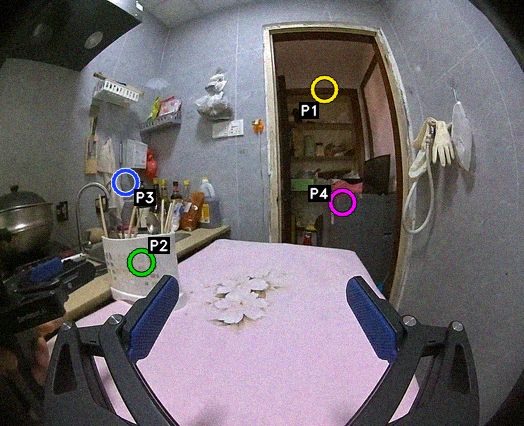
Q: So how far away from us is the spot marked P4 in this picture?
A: About 1.246m.
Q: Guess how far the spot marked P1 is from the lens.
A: Looks like 1.870m.
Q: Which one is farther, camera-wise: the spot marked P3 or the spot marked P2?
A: I'd go with the spot marked P3.
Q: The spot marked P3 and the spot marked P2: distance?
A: Close to 0.877m.
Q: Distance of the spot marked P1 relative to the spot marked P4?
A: Approximately 1.520m.
